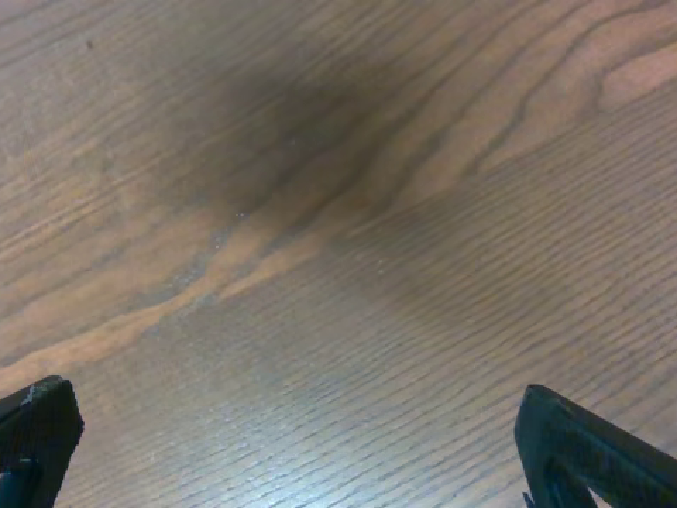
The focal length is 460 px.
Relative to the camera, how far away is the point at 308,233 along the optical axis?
24.1cm

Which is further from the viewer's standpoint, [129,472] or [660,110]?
[660,110]

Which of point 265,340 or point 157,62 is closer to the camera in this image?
point 265,340

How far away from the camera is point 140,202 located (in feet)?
0.805

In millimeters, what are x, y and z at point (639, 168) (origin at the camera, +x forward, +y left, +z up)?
(241, -148, 42)

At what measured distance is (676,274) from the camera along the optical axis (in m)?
0.233

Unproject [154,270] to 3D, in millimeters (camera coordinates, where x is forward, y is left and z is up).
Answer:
(239, 100, -9)

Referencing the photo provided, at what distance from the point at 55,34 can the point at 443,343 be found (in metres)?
0.290

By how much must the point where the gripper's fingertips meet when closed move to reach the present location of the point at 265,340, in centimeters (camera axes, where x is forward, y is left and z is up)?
(13.8, 2.7, -1.0)

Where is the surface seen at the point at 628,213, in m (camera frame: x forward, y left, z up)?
(0.238, -0.141, 0.020)

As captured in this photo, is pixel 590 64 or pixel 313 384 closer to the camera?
pixel 313 384

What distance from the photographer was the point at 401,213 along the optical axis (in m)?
0.241

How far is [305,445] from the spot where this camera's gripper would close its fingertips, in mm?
144

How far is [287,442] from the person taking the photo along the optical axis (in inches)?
8.86

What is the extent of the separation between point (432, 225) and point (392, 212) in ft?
0.068

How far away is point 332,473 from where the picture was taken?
0.223m

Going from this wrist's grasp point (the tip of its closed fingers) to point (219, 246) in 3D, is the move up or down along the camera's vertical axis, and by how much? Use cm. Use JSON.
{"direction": "up", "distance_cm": 3.9}

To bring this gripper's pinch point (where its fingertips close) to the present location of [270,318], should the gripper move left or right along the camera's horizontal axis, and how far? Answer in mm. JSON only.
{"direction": "left", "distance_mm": 25}

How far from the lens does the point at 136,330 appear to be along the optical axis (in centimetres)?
23.5

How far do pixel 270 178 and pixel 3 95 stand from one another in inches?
6.99

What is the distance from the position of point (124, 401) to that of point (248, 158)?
0.145 metres

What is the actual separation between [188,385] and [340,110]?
167mm

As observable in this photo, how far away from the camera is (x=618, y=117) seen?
0.245 meters

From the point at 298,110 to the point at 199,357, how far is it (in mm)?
143

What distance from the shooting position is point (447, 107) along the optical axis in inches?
9.79
